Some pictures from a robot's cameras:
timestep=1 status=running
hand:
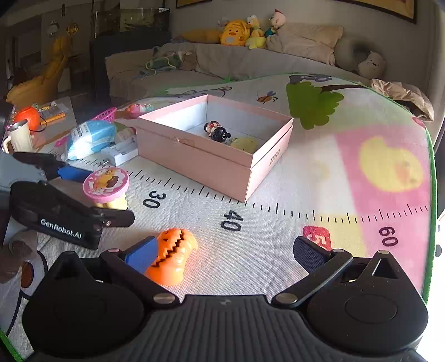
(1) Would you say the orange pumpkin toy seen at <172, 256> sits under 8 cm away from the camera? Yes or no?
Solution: no
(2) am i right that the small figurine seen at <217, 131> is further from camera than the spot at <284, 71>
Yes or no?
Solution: no
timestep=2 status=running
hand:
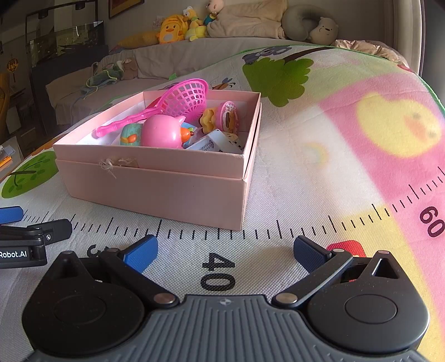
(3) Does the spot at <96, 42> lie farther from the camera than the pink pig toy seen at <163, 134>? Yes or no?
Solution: yes
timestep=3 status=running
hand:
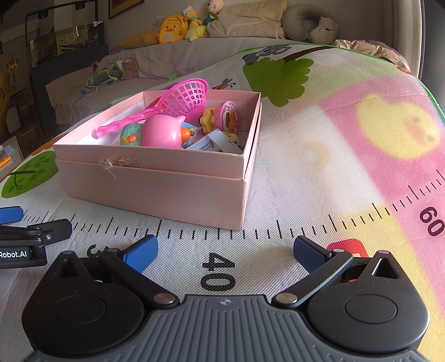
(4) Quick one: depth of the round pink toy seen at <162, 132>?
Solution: 17.3 cm
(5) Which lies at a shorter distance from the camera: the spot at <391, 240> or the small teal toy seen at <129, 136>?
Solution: the spot at <391, 240>
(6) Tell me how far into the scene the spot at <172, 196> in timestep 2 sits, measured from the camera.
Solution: 15.4 cm
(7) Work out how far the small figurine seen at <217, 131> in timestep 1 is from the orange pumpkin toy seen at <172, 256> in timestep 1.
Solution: 26.2 cm
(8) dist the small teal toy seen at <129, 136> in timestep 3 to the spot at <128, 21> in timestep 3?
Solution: 225.8 cm
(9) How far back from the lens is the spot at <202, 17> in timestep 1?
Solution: 160.6 cm
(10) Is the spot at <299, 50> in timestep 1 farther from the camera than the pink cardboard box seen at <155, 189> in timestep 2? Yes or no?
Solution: yes
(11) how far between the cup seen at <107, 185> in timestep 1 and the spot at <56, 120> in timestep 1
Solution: 98.9 cm
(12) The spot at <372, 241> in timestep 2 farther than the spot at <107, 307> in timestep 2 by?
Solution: 9.2 cm
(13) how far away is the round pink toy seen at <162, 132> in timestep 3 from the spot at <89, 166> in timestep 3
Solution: 7.5 cm
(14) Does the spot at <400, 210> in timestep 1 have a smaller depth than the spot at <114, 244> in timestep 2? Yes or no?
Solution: no
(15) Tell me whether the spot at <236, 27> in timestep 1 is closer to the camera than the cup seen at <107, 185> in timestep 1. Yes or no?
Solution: no
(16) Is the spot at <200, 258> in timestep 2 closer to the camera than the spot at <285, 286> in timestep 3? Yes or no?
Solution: no
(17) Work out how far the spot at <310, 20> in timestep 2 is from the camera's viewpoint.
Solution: 77.8 cm
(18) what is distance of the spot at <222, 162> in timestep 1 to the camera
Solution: 24.4 cm
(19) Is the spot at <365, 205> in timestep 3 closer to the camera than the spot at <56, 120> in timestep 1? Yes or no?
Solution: yes
